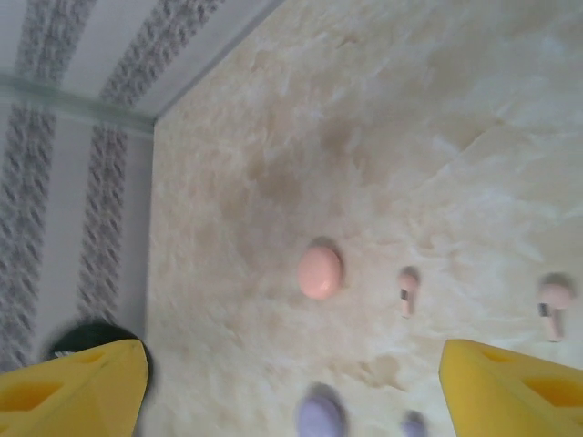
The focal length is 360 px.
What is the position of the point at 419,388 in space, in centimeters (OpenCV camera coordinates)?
(9.5, 12.3, 26.3)

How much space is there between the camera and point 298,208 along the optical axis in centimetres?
38.5

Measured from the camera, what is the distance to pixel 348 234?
1.084 feet

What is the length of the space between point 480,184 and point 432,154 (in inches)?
1.77

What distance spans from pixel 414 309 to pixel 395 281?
0.085 feet

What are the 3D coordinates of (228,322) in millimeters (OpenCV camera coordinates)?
(-82, 130, 462)

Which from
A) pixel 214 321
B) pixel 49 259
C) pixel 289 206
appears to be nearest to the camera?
pixel 289 206

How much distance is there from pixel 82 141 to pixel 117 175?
9.0 centimetres

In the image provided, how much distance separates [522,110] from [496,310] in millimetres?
132

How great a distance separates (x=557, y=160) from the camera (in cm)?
21.5

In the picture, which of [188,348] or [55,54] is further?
[55,54]

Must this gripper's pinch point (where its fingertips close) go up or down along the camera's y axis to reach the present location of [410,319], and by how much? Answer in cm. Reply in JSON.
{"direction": "down", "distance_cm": 3.9}

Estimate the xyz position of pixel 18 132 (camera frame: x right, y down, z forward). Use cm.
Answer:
(-49.6, -16.3, 64.3)

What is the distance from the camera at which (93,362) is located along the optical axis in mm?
78

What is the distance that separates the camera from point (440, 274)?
0.859ft

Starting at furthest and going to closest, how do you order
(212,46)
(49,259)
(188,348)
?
(49,259)
(212,46)
(188,348)

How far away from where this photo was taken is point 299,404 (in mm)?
352

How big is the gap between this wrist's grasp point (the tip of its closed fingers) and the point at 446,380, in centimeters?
4.0

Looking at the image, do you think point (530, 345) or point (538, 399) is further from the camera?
point (530, 345)

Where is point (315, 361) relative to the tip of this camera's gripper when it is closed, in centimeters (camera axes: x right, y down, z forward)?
(2.2, 9.9, 25.0)

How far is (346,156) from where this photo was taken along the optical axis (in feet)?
1.12

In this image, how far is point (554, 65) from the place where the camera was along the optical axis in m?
0.22

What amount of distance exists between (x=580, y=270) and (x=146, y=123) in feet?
2.63

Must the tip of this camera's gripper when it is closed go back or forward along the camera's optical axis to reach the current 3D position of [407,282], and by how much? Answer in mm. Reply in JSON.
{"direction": "forward", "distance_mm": 177}

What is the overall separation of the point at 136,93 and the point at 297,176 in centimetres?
48.7

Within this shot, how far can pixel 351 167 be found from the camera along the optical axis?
33.6 cm

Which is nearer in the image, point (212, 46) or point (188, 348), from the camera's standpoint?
point (188, 348)
